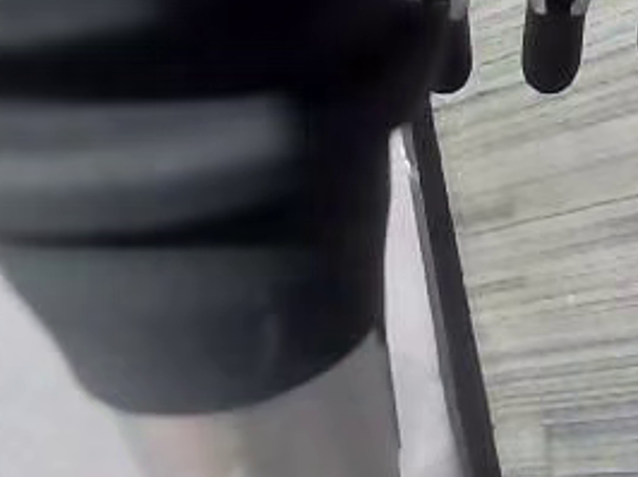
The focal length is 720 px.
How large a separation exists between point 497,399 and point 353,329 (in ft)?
2.133

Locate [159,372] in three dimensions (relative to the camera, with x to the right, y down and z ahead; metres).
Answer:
(-0.012, 0.010, 0.056)

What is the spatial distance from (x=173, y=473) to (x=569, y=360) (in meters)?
0.620

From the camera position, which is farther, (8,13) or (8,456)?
(8,456)

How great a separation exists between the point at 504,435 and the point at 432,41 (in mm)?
656

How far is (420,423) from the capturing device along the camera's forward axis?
2.037 feet

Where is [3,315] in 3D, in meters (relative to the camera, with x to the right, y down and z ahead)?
(-0.146, 0.037, 0.371)

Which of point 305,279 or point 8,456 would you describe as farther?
point 8,456

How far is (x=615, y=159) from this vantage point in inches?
24.02

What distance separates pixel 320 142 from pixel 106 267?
17 mm

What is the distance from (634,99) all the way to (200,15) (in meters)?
0.635

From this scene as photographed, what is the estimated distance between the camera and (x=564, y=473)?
0.622 metres

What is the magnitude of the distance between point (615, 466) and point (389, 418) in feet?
1.988

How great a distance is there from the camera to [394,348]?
61.7 centimetres

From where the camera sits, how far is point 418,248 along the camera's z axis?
0.677 metres

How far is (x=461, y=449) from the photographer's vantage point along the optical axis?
658 mm

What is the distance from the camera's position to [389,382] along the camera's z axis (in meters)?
0.069

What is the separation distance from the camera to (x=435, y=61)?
6.4 centimetres

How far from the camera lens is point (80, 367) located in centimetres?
5.9

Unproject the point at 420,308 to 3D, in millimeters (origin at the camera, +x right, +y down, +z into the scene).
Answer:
(94, 64, 660)

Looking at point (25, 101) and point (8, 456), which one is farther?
point (8, 456)
